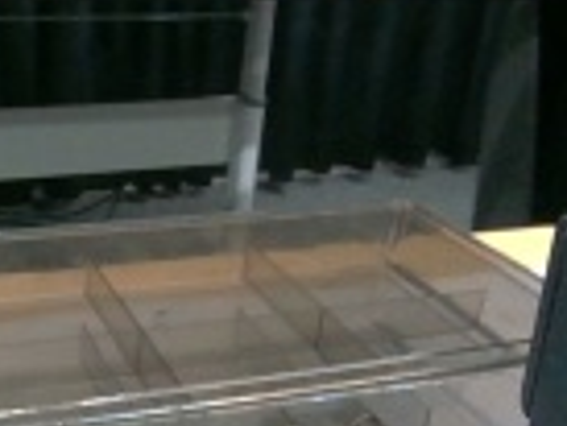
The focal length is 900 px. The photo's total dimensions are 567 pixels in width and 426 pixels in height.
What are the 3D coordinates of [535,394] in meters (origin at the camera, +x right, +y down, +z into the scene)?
(0.032, 0.024, 0.123)

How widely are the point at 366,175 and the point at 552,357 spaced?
9.135 ft

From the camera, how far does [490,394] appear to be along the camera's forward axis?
0.295 metres

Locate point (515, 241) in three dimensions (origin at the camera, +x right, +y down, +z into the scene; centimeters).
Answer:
(16.5, 2.3, 70.9)

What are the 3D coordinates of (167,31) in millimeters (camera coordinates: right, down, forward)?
(-296, -453, 2288)

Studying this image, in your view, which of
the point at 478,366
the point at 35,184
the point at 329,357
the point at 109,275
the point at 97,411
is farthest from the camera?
the point at 35,184

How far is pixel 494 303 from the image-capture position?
36.0 centimetres

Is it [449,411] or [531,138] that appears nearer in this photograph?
[449,411]

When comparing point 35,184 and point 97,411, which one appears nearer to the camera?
point 97,411

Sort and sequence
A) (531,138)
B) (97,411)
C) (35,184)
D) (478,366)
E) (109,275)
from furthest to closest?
(35,184) > (531,138) > (109,275) > (478,366) > (97,411)

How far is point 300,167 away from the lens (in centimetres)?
275.6

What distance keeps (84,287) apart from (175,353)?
0.053 meters

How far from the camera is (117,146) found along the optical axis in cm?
190.3

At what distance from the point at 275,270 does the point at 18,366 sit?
5.22 inches

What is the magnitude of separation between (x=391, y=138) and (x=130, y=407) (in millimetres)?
2738

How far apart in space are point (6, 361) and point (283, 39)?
2.368 meters

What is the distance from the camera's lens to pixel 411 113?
292.3 centimetres

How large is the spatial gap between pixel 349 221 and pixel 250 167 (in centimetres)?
162.8

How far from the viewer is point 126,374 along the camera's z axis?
279 mm

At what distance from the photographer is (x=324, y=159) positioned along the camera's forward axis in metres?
2.787

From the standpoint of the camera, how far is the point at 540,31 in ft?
5.564

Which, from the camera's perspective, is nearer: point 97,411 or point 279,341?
point 97,411

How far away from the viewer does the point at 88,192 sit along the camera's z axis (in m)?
2.371
